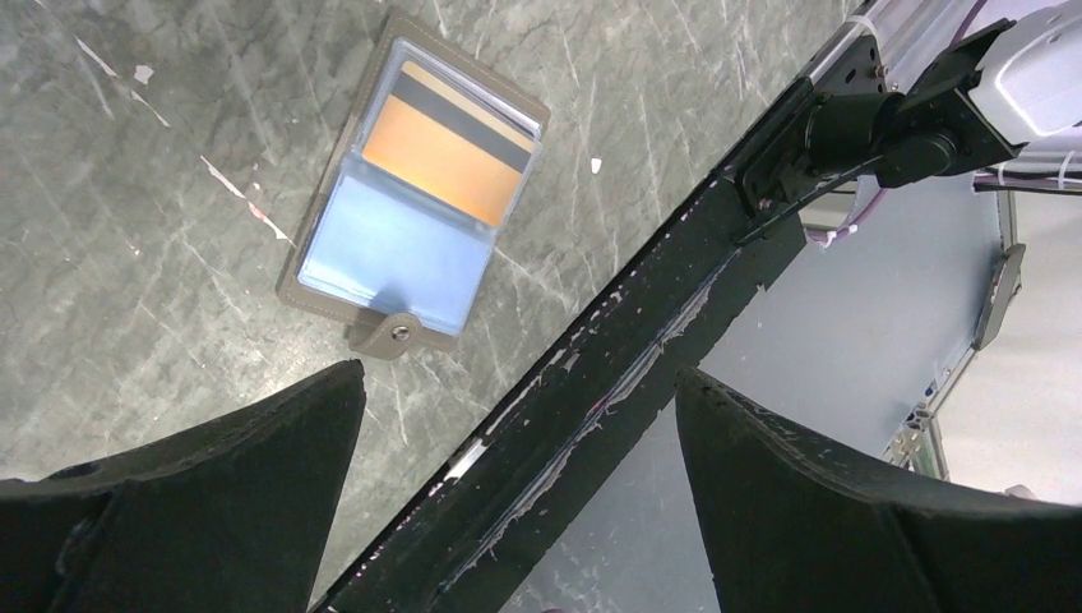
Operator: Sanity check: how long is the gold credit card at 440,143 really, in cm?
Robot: approx. 8.4 cm
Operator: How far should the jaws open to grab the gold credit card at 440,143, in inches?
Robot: approx. 2.1 in
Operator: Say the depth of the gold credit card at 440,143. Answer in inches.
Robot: approx. 11.5 in
